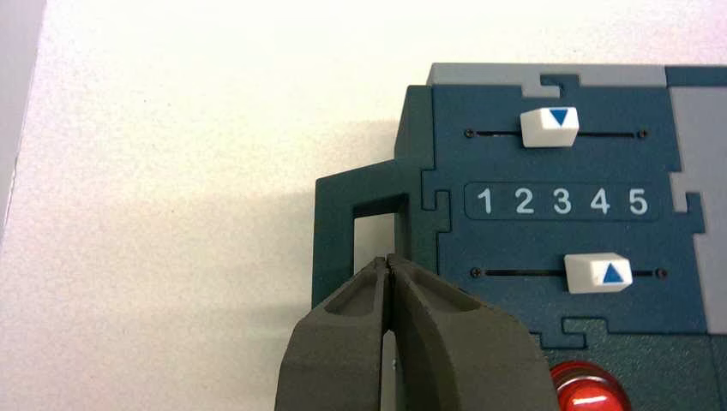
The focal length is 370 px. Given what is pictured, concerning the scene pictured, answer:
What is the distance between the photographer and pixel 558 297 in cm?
14.2

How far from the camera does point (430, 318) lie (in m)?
0.09

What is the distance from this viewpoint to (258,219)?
23.1 cm

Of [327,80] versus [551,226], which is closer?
[551,226]

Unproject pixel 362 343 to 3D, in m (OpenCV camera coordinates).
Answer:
(0.000, 0.028, 0.075)

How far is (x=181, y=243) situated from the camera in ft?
0.75

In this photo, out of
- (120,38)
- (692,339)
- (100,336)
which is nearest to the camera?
(692,339)

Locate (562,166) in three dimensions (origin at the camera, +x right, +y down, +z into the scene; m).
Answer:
(0.082, -0.017, 0.152)

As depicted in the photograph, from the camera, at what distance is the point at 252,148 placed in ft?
0.79

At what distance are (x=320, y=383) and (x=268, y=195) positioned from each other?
6.96 inches

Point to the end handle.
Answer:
[356,193]

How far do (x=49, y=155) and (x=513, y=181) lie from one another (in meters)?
0.28

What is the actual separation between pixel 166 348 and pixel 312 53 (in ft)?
0.68

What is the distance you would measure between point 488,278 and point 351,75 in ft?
0.54

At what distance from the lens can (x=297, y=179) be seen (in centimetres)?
23.6

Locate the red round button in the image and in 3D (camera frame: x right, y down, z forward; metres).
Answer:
[592, 390], at (0.079, 0.063, 0.126)

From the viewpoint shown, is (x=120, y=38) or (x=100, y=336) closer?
(x=100, y=336)

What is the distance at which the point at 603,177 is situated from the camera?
0.15 meters

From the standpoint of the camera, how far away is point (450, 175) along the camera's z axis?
0.499ft
